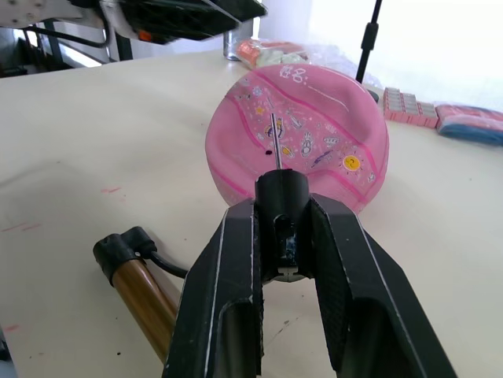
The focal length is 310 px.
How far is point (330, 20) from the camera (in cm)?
77.6
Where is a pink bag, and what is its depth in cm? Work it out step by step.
Position in the image: (331, 125)
Edges: (208, 131), (388, 142)
Apparent size = sqrt((388 - 208)^2 + (142 - 131)^2) = 180 px
Physical size ≈ 15.7 cm
Distance = focal length * physical size / apparent size = 310 * 15.7 / 180 = 27.0 cm
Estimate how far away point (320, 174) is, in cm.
23.9
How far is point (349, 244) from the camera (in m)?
0.068
